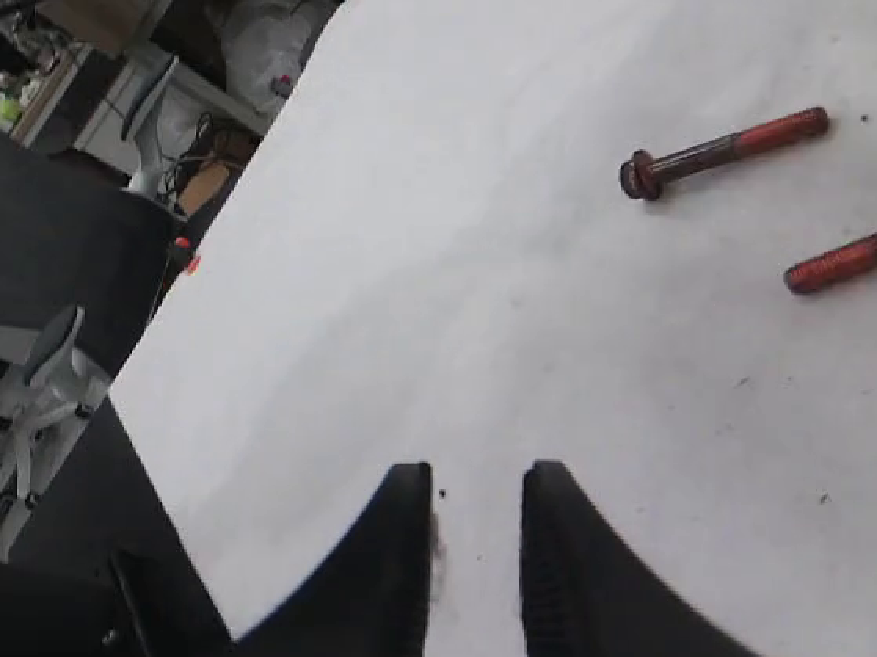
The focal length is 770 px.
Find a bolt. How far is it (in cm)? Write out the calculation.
Position in the image: (644, 174)
Edge pixels: (621, 184), (820, 107)
Size in pixels = √((820 − 621)² + (184 − 107)²) = 213 px
True size ≈ 7.2 cm
Distance = focal length × true size ÷ size in pixels = 770 × 7.2 ÷ 213 = 26.0 cm
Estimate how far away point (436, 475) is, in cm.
31.1
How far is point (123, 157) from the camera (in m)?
2.871
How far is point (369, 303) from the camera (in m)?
0.414
